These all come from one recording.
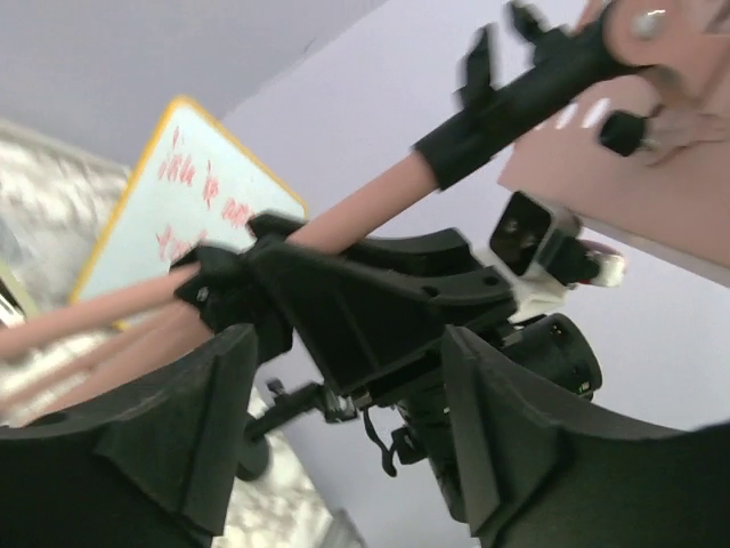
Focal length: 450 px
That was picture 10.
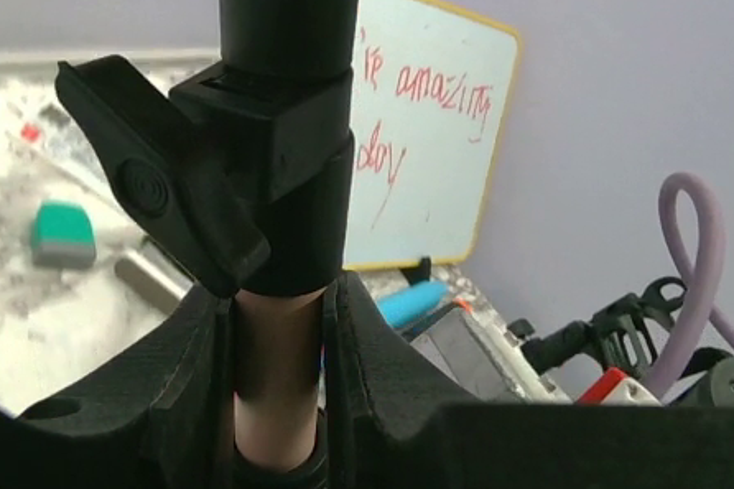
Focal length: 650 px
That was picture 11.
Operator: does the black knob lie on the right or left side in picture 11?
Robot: left
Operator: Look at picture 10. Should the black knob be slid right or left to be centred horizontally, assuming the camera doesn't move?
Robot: left
